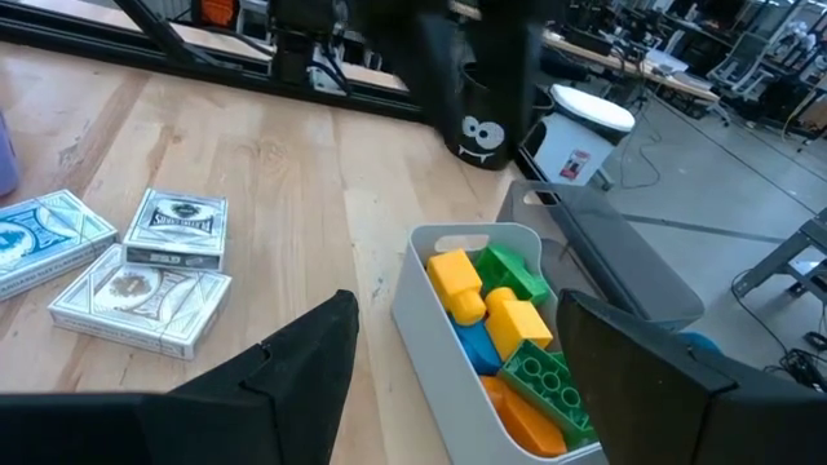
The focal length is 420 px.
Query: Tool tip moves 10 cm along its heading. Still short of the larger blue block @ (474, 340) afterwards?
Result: yes
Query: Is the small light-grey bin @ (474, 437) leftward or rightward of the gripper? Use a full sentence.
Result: In this image, the small light-grey bin @ (474, 437) sits on the gripper's right.
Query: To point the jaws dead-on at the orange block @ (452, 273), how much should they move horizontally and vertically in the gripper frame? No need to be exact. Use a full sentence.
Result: To center the orange block @ (452, 273) on the tool axis, the gripper moves 2 cm to the right and 9 cm down.
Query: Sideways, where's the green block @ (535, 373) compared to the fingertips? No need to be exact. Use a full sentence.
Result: The off-center distance of the green block @ (535, 373) from the gripper centerline is 8 cm to the right.
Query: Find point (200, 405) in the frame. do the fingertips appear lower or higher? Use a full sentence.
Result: The fingertips are higher in the frame.
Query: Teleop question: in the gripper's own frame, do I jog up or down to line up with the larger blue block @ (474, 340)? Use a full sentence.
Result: In the gripper frame, the vertical direction toward the larger blue block @ (474, 340) is down.
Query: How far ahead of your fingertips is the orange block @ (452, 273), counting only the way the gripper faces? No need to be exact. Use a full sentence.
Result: The orange block @ (452, 273) lies ahead of the gripper tips, along the gripper axis, by 21 cm.
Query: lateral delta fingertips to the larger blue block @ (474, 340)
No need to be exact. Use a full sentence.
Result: Measured sideways from the fingers, the position of the larger blue block @ (474, 340) is 4 cm to the right.
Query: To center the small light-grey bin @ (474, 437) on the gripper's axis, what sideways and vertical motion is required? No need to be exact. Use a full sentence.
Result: The alignment correction needed for the small light-grey bin @ (474, 437) in the end effector's frame is 3 cm to the right and 15 cm down.
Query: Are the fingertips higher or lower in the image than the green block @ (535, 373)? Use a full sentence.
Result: The fingertips are higher in the image.
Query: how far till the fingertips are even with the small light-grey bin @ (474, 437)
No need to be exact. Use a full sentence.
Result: In the pointing direction, the distance still to close between the jaws and the small light-grey bin @ (474, 437) is 10 cm.
